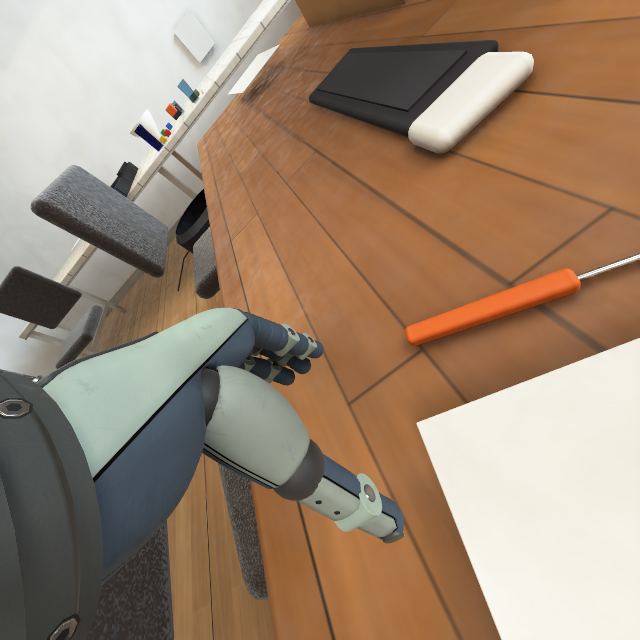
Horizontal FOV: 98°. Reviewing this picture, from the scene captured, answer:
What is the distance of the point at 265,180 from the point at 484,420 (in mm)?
693

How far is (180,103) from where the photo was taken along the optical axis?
315.6 cm

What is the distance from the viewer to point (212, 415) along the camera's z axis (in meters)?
0.07

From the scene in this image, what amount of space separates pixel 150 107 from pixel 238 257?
3770 mm

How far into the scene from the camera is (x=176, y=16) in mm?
2739

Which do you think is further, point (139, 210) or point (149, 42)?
point (149, 42)

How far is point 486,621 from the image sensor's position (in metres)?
0.16

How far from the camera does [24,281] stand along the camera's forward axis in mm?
2032

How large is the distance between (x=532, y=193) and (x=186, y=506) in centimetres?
190.5

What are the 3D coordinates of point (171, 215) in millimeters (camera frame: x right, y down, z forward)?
(-2061, -1451, 3865)

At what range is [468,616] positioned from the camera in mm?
169

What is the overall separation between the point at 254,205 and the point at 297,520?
0.62m

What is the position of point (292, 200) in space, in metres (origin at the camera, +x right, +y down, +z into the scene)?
(-0.054, -0.235, 0.547)

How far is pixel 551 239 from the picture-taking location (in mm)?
232

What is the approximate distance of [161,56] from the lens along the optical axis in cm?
287.6

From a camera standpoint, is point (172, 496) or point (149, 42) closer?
point (172, 496)

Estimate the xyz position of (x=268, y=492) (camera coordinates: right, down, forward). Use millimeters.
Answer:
(-54, 181, 292)

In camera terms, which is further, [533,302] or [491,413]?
[533,302]

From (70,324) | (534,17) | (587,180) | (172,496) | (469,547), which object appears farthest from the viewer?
(70,324)

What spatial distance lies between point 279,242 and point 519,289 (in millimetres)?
388

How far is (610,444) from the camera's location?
13.0cm

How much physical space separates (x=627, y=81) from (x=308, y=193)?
403mm

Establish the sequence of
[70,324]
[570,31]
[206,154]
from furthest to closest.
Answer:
[70,324] > [206,154] > [570,31]
